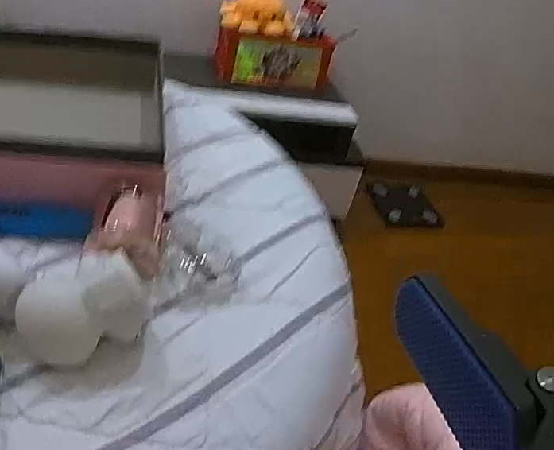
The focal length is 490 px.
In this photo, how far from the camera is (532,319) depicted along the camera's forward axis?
143.6 cm

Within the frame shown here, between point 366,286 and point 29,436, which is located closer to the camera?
point 29,436

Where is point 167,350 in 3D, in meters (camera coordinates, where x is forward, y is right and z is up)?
(0.252, -0.056, -0.068)

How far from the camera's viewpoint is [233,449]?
21.6cm

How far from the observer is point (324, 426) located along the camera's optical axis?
0.822ft

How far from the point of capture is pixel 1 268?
0.713ft

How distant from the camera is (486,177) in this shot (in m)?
2.090

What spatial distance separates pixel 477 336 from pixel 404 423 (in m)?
0.415

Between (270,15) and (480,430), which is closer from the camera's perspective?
(480,430)

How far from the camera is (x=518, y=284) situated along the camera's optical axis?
61.65 inches

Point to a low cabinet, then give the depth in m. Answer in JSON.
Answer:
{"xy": [299, 111], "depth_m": 1.290}

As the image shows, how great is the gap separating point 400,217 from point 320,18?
73.1cm

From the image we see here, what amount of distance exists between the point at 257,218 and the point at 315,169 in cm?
102.0

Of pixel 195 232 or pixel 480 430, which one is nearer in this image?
pixel 480 430

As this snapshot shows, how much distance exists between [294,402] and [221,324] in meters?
0.063

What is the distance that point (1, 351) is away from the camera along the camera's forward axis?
220 millimetres

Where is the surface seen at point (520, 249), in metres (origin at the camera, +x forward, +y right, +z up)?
(1.742, 0.947, -0.128)

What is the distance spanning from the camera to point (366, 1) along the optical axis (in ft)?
4.899
